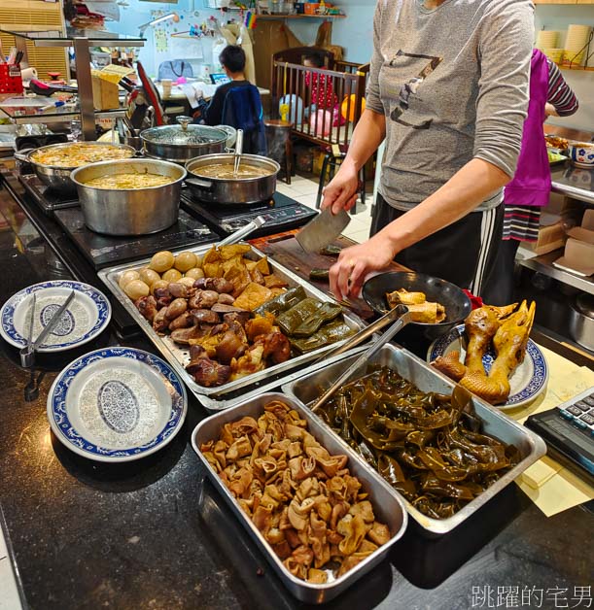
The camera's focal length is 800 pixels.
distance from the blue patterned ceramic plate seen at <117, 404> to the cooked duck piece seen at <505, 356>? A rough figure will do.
0.6 m

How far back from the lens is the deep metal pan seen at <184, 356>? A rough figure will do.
1.3 m

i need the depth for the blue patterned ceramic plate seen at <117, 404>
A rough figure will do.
1.2 m

